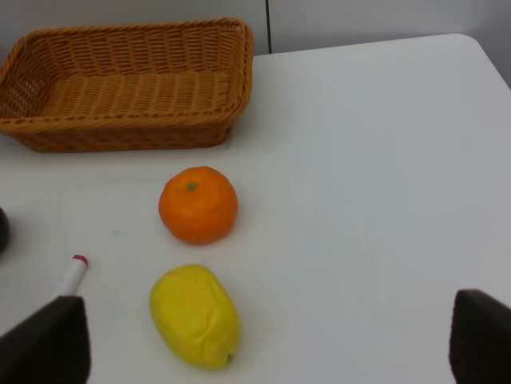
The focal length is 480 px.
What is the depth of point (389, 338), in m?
0.377
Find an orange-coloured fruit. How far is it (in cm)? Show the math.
Position in the image: (197, 208)
Opposite edges: (163, 223), (233, 188)
Span in the image = √((233 - 163)² + (223 - 188)²) = 78 px
Real span ≈ 7.0 cm
Distance from the camera = focal length · real span / span in the image = 480 · 7.0 / 78 = 43.1 cm
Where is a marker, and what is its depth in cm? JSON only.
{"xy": [68, 287], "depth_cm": 42.3}
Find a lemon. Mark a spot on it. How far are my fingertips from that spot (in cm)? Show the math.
Where the fingertips would meet: pixel (272, 319), depth ≈ 12.0 cm
Lemon: pixel (196, 318), depth ≈ 34.5 cm
Forward = object depth - fingertip depth = 34.5 - 12.0 = 22.5 cm
Right of the fingertips ≈ -4.6 cm
Down from the fingertips ≈ 5.7 cm
Total distance = √(forward² + right² + down²) = √(22.5² + (-4.6)² + 5.7²) = 23.7 cm
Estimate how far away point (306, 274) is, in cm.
42.2
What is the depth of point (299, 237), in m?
0.450
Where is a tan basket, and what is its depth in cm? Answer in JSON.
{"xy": [149, 86], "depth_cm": 63.2}
